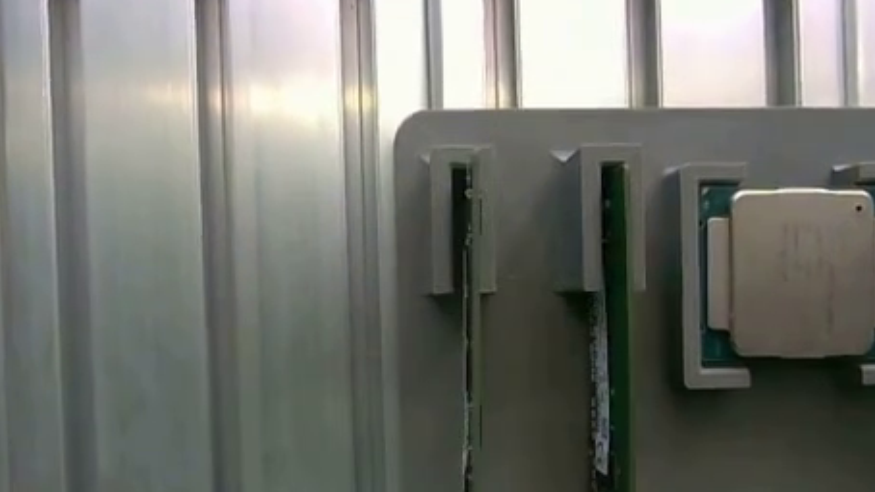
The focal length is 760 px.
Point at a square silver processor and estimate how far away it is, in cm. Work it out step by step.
Pixel: (800, 240)
Endpoints: (802, 190), (802, 357)
Size in pixels = 357 − 190 = 167 px
Physical size ≈ 4.3 cm
Distance from the camera = focal length × physical size / size in pixels = 760 × 4.3 / 167 = 19.6 cm
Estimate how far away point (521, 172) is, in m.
0.204
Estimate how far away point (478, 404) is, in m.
0.201
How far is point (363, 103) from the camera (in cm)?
21.3
